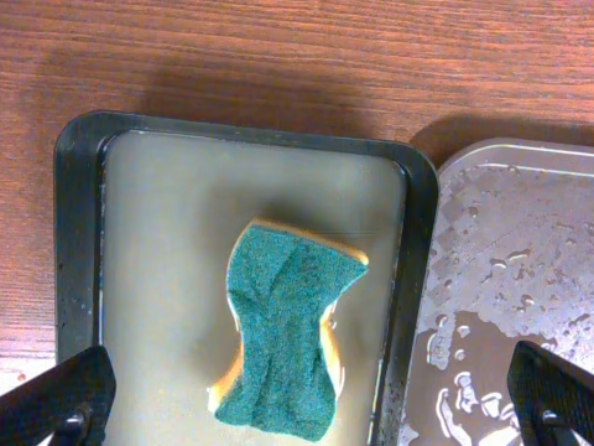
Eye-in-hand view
camera range to point 343,259: 0.212 metres
the sponge located at 287,333 camera depth: 0.218 metres
3D distance between the sponge located at 287,333 and point 581,198: 0.194 metres
depth reading for point 307,56: 0.228 metres
distance from camera to point 581,198: 0.236 metres
point 453,61 depth value: 0.227 metres
